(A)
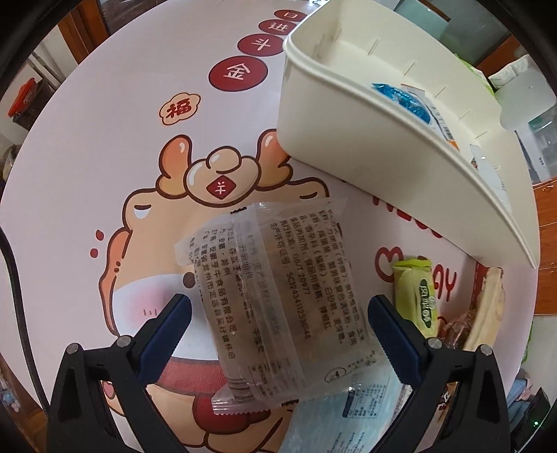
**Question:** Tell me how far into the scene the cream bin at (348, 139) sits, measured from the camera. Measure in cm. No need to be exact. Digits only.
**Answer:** 10

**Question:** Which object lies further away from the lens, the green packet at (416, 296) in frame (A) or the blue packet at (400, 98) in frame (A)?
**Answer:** blue packet

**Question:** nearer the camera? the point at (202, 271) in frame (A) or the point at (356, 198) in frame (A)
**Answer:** point at (202, 271) in frame (A)

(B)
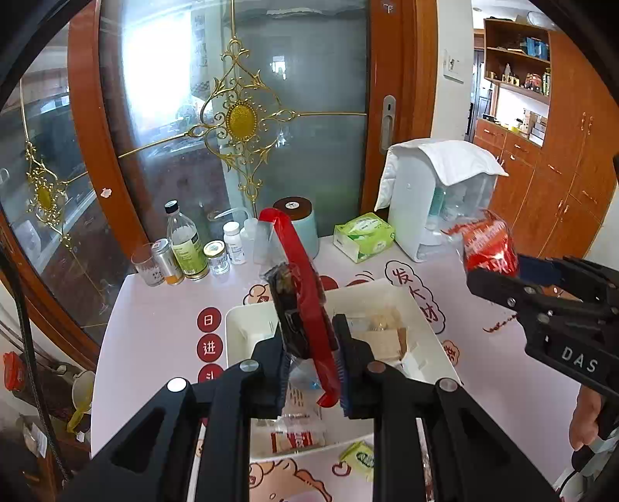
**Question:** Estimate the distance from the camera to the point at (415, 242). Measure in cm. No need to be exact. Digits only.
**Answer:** 52

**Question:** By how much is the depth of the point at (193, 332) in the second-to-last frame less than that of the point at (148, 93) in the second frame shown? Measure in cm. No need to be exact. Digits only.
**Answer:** 19

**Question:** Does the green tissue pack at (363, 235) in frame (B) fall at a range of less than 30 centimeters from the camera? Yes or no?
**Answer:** No.

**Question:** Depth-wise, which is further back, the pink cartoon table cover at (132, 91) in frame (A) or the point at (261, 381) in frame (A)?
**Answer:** pink cartoon table cover at (132, 91) in frame (A)

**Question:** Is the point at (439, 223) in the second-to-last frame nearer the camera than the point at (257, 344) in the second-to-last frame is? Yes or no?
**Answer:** No.

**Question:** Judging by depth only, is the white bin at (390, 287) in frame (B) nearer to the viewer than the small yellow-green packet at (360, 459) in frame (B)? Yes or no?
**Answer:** No.

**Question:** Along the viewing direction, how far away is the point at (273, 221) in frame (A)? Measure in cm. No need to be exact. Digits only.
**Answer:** 10

